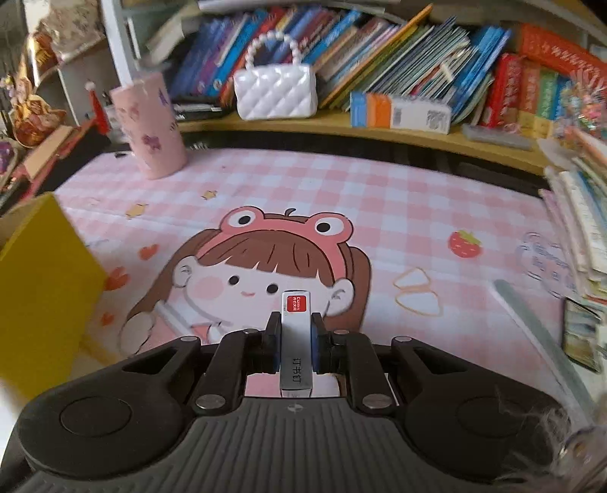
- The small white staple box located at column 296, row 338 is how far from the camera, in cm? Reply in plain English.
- The estimated depth of the small white staple box located at column 296, row 338 from the camera is 12.0 cm.
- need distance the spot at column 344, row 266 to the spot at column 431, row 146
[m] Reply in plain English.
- The distance from the spot at column 344, row 266 to the spot at column 431, row 146 is 0.243 m.
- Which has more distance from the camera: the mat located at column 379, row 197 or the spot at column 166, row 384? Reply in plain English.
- When the spot at column 166, row 384 and the mat located at column 379, row 197 are compared by camera distance, the farther is the mat located at column 379, row 197.
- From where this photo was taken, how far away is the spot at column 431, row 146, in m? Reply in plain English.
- The spot at column 431, row 146 lies at roughly 0.349 m from the camera.
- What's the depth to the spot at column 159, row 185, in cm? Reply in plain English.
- Measured from the camera, the spot at column 159, row 185 is 40.2 cm away.
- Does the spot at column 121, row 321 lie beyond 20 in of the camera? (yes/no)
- No
